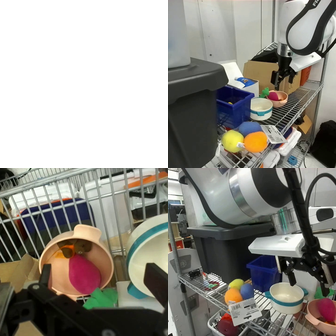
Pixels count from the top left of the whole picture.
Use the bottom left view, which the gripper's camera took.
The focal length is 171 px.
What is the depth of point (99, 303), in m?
0.28
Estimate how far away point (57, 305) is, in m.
0.09
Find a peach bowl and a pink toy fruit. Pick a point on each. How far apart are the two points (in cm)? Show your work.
Peach bowl: pixel (59, 273), depth ≈ 31.2 cm
Pink toy fruit: pixel (84, 275), depth ≈ 28.8 cm
Difference across the image ≈ 4.4 cm
Depth difference = 31.2 - 28.8 = 2.4 cm
Total distance = sqrt(difference across the image^2 + depth difference^2) = sqrt(4.4^2 + 2.4^2) = 5.0 cm
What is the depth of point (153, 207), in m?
0.59
